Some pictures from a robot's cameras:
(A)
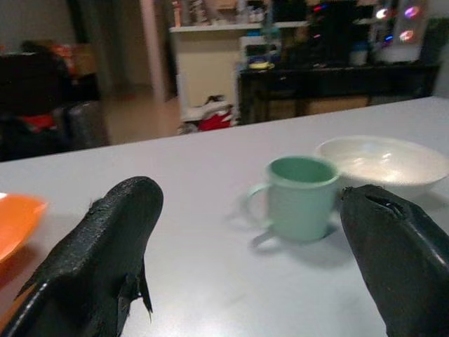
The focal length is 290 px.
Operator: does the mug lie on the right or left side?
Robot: right
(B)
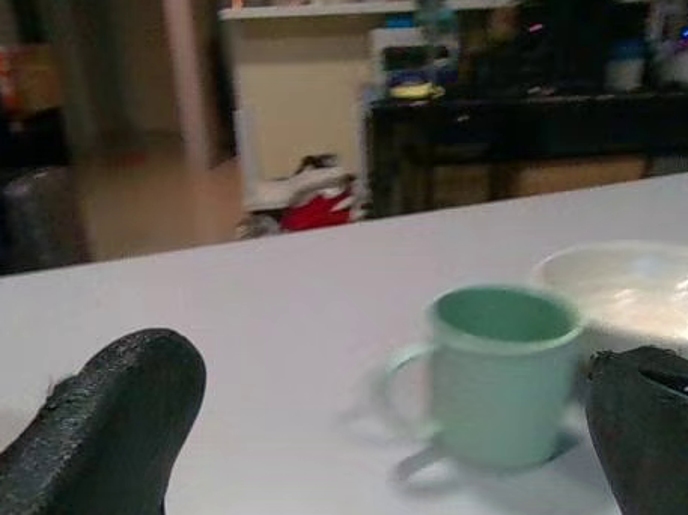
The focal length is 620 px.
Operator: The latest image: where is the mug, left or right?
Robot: right
